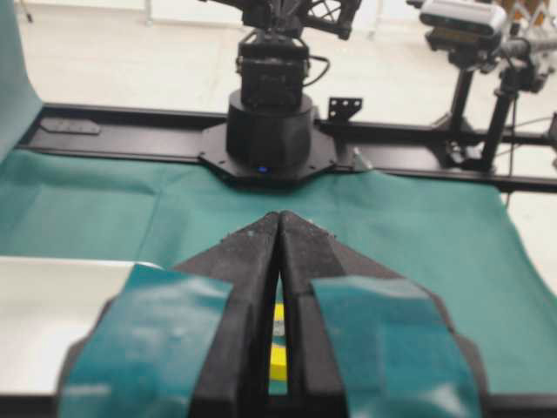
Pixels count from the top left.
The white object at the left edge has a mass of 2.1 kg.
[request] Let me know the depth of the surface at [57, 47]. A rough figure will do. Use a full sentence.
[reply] From the lens, the surface at [57, 47] is about 3.65 m away.
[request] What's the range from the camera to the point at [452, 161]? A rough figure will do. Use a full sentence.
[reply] The range from the camera to the point at [452, 161] is 0.89 m.
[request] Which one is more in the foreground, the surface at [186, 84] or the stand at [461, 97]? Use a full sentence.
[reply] Of the surface at [186, 84] and the stand at [461, 97], the one in front from the camera's view is the stand at [461, 97].
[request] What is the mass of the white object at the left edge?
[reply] The white object at the left edge has a mass of 2.1 kg.
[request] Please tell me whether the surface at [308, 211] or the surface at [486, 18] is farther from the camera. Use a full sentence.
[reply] Out of the surface at [308, 211] and the surface at [486, 18], the one further from the camera is the surface at [308, 211].
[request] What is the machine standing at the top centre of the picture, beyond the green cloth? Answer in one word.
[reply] Robot
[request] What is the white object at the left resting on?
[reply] The green cloth
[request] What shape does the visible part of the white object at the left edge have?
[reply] It looks like a rectangle with a rounded corner.
